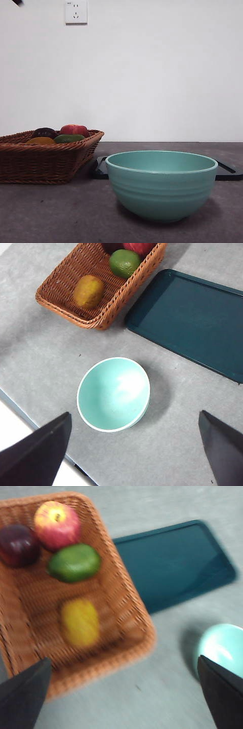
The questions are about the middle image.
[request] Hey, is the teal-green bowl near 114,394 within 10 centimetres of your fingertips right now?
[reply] No.
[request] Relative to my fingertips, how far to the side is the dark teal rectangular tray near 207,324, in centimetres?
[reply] right by 13.0
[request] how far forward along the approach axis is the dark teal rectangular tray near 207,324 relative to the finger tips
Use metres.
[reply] 0.309
